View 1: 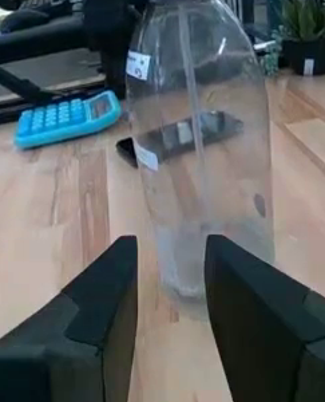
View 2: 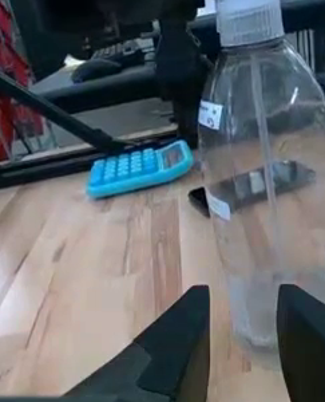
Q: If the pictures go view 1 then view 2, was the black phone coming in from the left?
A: Yes
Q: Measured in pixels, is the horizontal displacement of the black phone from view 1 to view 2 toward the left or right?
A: Right
